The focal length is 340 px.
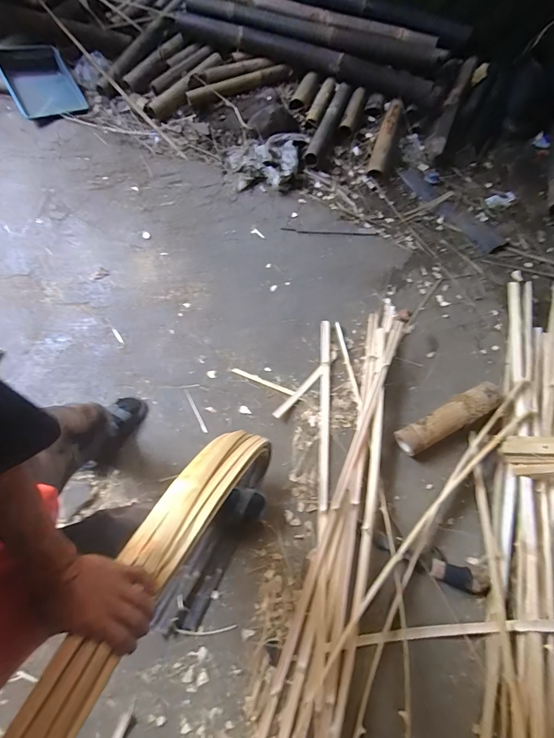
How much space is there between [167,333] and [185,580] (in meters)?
0.739

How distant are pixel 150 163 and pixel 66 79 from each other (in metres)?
0.545

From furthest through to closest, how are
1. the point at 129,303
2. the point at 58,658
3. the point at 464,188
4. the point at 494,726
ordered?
the point at 464,188
the point at 129,303
the point at 494,726
the point at 58,658

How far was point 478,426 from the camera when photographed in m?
1.031

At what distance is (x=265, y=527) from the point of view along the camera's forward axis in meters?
0.968

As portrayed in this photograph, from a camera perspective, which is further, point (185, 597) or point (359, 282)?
point (359, 282)

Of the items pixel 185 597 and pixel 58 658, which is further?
pixel 185 597

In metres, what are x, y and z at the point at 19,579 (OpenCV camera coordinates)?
(-0.283, 0.231, 0.377)

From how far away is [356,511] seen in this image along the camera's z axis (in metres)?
0.945

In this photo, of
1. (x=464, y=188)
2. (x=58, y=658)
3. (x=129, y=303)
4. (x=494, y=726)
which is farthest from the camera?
(x=464, y=188)

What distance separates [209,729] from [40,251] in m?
1.528

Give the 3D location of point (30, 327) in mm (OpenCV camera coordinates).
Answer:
(-843, -142, 1173)

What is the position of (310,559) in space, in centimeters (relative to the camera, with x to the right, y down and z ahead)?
(9.1, 51.8, 93.3)

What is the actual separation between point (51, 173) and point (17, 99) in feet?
1.447

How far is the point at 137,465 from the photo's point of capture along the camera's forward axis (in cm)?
102.7

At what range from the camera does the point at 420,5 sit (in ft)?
4.854

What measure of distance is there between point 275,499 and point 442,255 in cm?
105.2

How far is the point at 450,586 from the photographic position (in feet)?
2.914

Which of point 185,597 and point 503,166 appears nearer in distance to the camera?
point 185,597

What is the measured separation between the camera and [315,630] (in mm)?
867

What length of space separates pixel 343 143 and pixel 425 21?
639 millimetres

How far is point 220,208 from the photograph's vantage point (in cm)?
134.8

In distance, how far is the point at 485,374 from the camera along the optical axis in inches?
43.02
